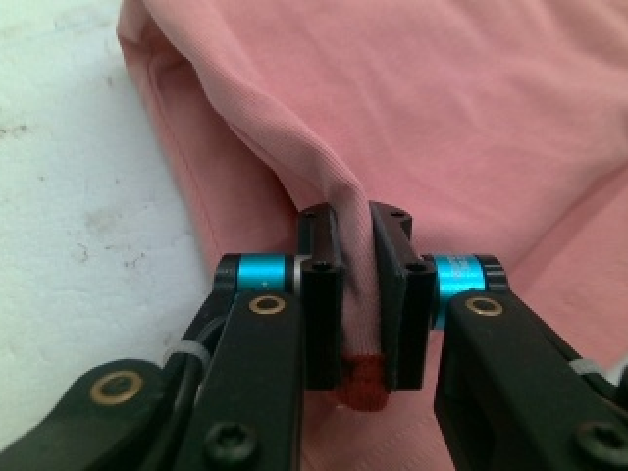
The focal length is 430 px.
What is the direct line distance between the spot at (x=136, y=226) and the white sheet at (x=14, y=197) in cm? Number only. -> 3.7
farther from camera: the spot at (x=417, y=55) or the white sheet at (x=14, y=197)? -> spot at (x=417, y=55)
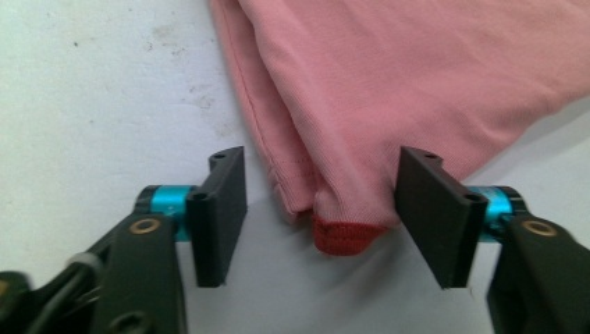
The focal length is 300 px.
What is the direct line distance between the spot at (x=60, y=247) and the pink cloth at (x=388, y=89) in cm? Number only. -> 12.6
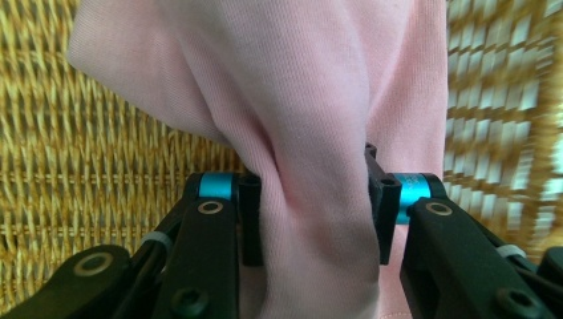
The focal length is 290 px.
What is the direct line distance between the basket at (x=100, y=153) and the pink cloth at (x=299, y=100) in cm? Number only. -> 12.9
